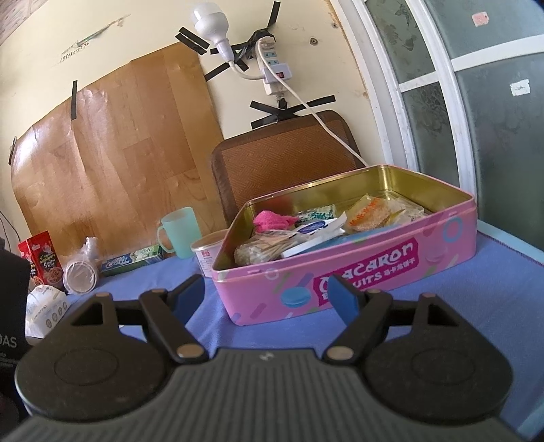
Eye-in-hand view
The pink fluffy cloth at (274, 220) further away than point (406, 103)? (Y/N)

N

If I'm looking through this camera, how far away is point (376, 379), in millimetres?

approx. 44 mm

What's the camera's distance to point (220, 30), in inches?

approx. 18.5 in

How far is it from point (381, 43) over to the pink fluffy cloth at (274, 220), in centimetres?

approx. 57.1 cm

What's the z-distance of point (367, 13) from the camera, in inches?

approx. 19.2 in

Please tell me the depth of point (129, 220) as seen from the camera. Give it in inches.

approx. 25.9 in

